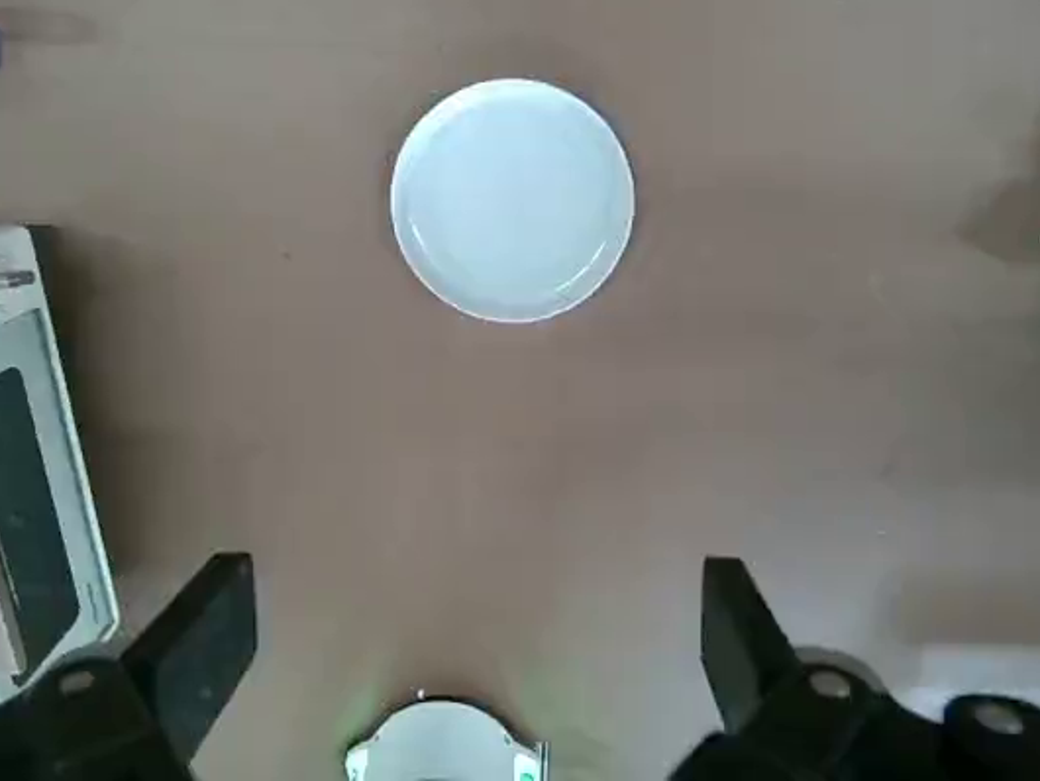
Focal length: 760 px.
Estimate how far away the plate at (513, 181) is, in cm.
57.9
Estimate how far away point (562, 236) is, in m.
0.593
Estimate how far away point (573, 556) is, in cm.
68.6
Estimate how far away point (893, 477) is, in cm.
66.4
